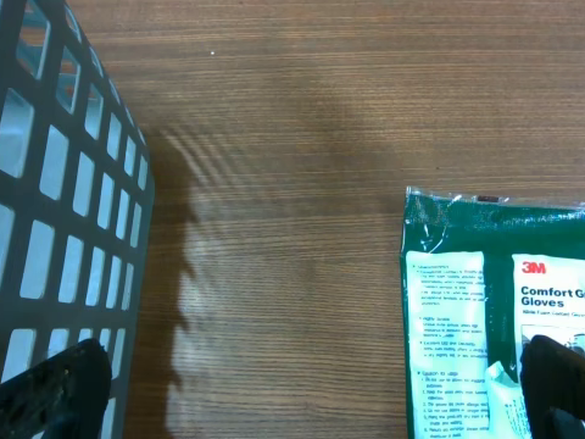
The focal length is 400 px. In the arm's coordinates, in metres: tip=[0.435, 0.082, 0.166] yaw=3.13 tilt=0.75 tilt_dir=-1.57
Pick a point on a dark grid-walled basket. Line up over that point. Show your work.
Dark grid-walled basket: at (40, 178)
Spot straight below the gripper: (319, 346)
Offset right in the picture ≈ -0.101 m
Offset up in the picture ≈ 0.060 m
Picture right, in the arm's axes = (cos(yaw), sin(yaw)) = (cos(3.13), sin(3.13)) = (-1.000, 0.012)
Picture up, in the arm's axes = (-sin(yaw), cos(yaw)) = (-0.012, -1.000)
Move = offset right × picture right + offset up × picture up = -0.101 × (-1.000, 0.012) + 0.060 × (-0.012, -1.000) = (0.100, -0.061) m
New position = tip + move = (0.435, 0.082) + (0.100, -0.061) = (0.535, 0.021) m
Distance to move = √(0.100² + (-0.061)²) = 0.117 m
Lined up before moving (within 0.02 m)? 0.117 ≥ 0.02, so no
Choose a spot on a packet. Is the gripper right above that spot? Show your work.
Packet: at (499, 256)
Spot straight below the gripper: (319, 346)
Offset right in the picture ≈ 0.122 m
Offset up in the picture ≈ 0.059 m
Picture right, in the arm's axes = (cos(yaw), sin(yaw)) = (cos(3.13), sin(3.13)) = (-1.000, 0.012)
Picture up, in the arm's axes = (-sin(yaw), cos(yaw)) = (-0.012, -1.000)
Move = offset right × picture right + offset up × picture up = 0.122 × (-1.000, 0.012) + 0.059 × (-0.012, -1.000) = (-0.123, -0.058) m
New position = tip + move = (0.435, 0.082) + (-0.123, -0.058) = (0.312, 0.024) m
Distance to move = √((-0.123)² + (-0.058)²) = 0.136 m
Lined up (within 0.02 m)? 0.136 ≥ 0.02, so no
